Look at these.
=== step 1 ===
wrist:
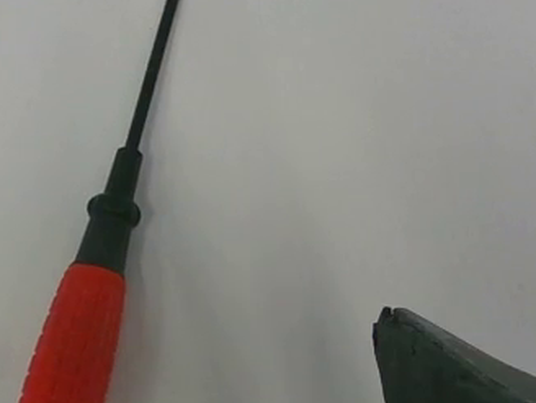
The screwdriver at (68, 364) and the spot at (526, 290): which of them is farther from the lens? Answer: The spot at (526, 290)
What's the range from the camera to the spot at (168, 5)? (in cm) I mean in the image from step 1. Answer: Approx. 24.9 cm
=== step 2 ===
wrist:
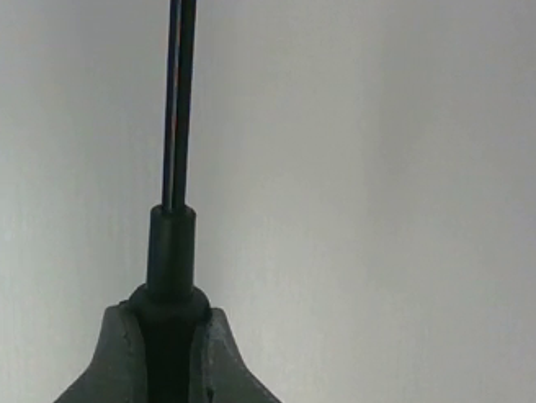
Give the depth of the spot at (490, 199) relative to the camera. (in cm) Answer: Approx. 38.2 cm
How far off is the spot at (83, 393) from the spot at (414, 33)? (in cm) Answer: Approx. 31.1 cm
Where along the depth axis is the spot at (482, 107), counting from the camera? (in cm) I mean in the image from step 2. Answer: Approx. 37.5 cm
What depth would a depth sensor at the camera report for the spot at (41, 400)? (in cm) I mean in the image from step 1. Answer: Approx. 17.7 cm
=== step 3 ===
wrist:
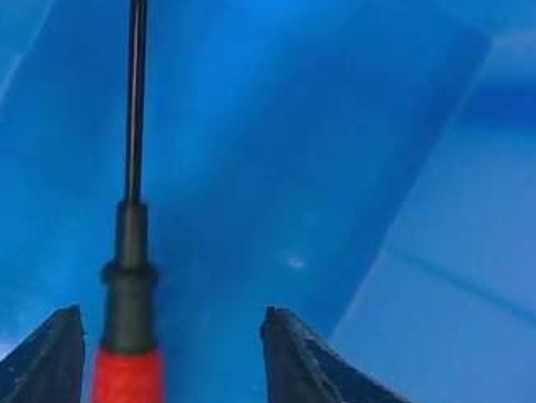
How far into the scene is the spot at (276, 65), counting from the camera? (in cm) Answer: Approx. 22.2 cm
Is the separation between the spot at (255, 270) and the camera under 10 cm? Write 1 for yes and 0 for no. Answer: 0
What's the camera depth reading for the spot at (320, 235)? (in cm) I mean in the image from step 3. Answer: Approx. 23.2 cm
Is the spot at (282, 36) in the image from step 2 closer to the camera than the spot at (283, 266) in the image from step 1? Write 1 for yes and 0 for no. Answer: 0
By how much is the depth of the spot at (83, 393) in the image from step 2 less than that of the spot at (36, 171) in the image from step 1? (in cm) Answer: 13.1 cm
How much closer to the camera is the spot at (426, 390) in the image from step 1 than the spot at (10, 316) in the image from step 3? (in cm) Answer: 8.9 cm
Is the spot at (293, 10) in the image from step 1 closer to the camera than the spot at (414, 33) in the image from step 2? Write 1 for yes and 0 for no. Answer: 1
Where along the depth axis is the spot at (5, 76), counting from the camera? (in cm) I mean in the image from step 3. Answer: Approx. 20.0 cm
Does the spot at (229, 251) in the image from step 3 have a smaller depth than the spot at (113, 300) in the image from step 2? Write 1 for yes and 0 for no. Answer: 1
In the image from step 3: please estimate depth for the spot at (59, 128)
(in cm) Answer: Approx. 20.8 cm
